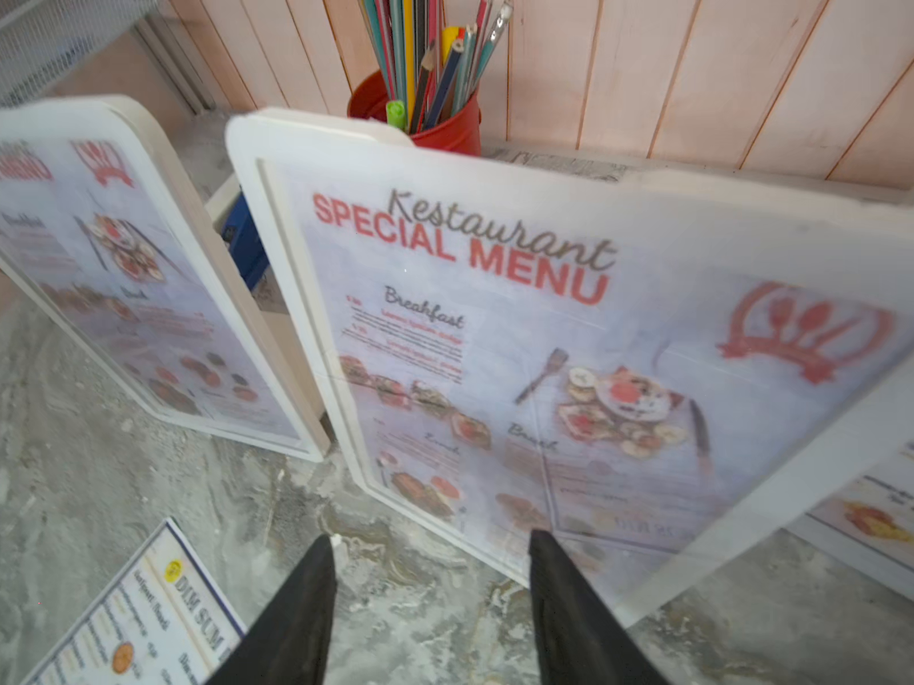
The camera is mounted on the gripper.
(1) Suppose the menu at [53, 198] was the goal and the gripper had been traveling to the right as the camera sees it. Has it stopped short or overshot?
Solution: overshot
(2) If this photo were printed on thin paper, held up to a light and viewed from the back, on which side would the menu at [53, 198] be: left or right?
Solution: right
